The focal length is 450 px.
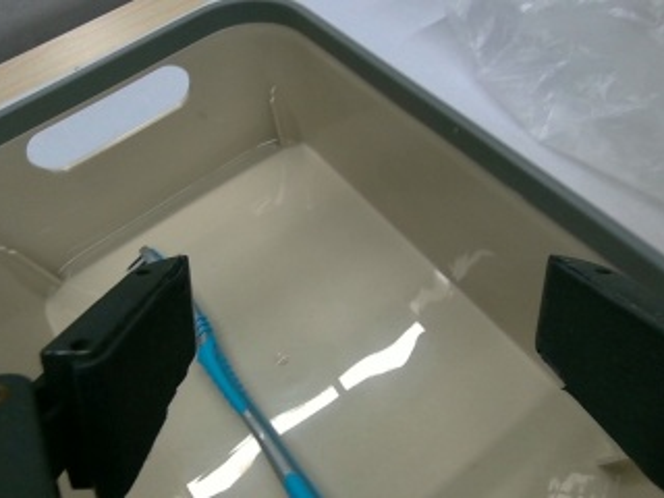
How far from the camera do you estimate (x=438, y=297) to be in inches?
8.54

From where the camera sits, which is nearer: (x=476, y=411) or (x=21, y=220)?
(x=476, y=411)

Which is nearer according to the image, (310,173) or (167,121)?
(167,121)

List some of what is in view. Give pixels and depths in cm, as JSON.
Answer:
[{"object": "toothbrush", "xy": [231, 382], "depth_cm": 19.6}, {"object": "tub floor", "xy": [380, 312], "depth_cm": 21.7}]

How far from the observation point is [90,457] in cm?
6.5

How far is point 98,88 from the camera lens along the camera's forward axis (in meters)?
0.20

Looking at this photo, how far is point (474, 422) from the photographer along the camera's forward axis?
18.7cm

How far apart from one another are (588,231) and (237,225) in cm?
17.5

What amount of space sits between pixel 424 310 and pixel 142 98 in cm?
25.6

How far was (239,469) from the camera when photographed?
188mm

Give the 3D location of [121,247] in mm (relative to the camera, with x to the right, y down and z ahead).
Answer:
(-119, -1, 253)

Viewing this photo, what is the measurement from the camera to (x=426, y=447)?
184mm

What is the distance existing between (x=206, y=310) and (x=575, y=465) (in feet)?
0.58

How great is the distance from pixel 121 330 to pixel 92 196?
0.631 feet

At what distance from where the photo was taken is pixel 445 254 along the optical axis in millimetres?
211

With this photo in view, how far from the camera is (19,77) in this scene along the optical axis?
1.285 ft

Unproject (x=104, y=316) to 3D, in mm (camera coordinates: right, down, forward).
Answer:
(-37, 11, 73)

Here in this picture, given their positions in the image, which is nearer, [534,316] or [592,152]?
[534,316]
